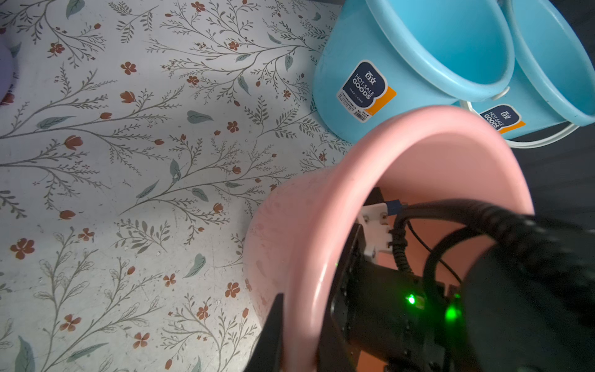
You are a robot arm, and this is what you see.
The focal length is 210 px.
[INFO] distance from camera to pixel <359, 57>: 9.1 in
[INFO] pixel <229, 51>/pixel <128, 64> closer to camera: pixel <128, 64>
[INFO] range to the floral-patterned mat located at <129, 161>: 9.6 in
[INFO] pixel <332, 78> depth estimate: 10.9 in
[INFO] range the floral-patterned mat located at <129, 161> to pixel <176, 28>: 7.8 in
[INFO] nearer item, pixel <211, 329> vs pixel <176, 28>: pixel <211, 329>
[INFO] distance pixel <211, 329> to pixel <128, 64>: 12.7 in
